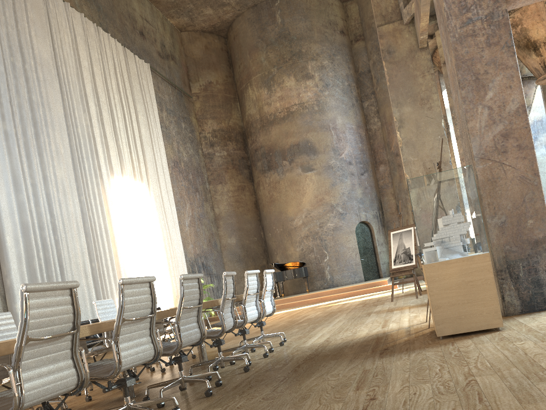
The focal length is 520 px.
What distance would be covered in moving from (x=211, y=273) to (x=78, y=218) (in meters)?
7.98

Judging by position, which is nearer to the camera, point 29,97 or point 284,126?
point 29,97

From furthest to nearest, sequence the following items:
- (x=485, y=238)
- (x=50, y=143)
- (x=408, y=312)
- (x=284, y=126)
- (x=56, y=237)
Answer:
(x=485, y=238) → (x=284, y=126) → (x=50, y=143) → (x=56, y=237) → (x=408, y=312)

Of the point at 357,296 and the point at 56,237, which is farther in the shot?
the point at 357,296

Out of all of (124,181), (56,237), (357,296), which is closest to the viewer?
(56,237)

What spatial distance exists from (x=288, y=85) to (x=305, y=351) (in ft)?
52.7

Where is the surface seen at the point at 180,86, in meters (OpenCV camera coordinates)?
(-3.52, -4.45, 20.72)

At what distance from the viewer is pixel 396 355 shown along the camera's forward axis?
4.35 meters

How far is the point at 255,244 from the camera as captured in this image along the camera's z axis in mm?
21519

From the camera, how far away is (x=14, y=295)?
9.38 meters

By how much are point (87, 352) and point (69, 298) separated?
322cm

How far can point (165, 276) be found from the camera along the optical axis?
15.3 metres

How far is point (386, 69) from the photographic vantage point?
13.1 meters

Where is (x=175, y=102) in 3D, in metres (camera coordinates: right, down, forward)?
(-3.56, -3.70, 19.85)

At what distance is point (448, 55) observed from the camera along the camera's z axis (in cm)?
627

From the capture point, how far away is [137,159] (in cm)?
1546

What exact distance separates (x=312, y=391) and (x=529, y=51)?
884 centimetres

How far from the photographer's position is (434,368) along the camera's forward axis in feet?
11.6

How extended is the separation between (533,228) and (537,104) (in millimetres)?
16676

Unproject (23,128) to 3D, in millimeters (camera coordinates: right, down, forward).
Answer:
(-5049, -1519, 10944)

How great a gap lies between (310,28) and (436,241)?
14.0 metres

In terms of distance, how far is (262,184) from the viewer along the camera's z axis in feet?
69.7

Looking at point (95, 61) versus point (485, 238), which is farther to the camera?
point (485, 238)
